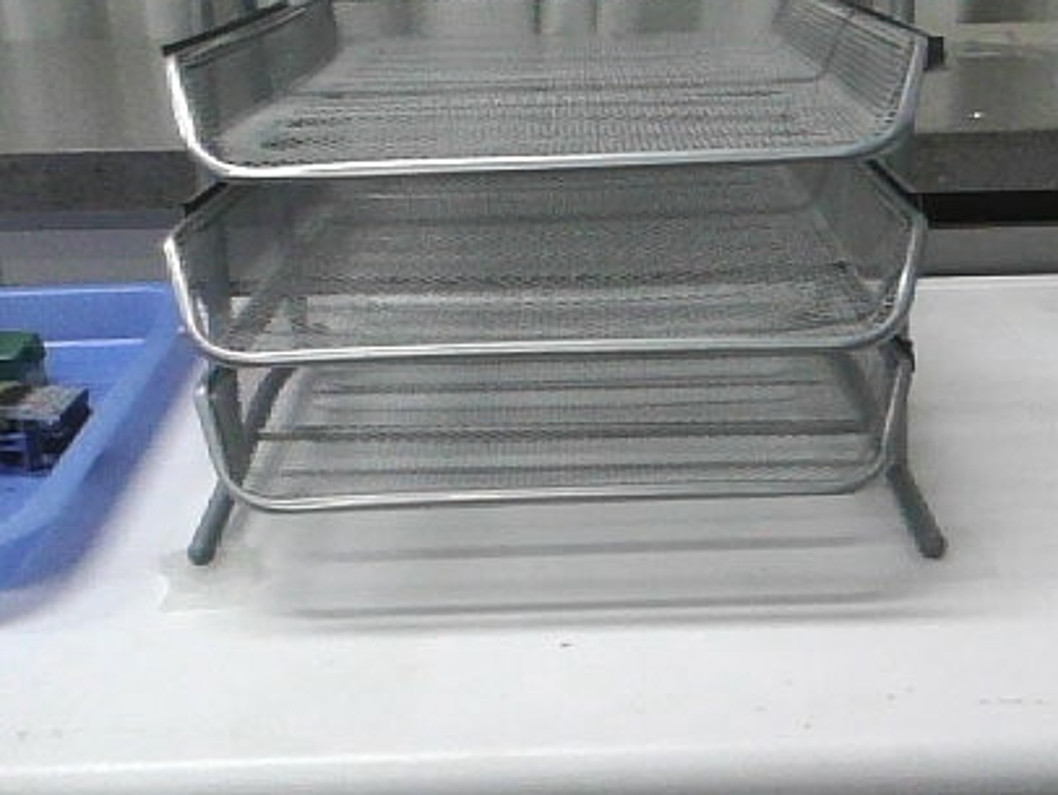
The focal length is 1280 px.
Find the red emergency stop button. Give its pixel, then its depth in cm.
(16, 426), 57.1 cm
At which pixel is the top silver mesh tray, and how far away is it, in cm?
(522, 50), 71.5 cm
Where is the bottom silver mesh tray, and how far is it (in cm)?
(259, 444), 48.9 cm
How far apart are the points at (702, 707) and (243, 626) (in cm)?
17.0
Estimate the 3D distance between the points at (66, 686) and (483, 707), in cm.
14.2
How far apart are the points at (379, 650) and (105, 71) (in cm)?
119.6
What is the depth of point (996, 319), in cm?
75.8
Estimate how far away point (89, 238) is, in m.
0.824
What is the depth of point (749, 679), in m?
0.426
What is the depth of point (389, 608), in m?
0.473
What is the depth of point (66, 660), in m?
0.444
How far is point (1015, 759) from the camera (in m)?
0.392
